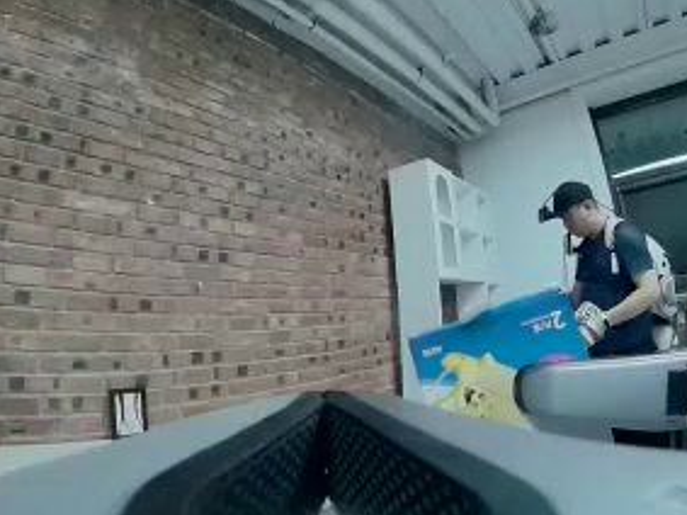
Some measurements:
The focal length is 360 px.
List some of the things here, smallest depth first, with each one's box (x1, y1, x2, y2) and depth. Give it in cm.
yellow plush toy: [435, 352, 532, 428]; 16.6 cm
blue box: [410, 289, 587, 428]; 17.1 cm
white shelf: [388, 160, 495, 396]; 195.6 cm

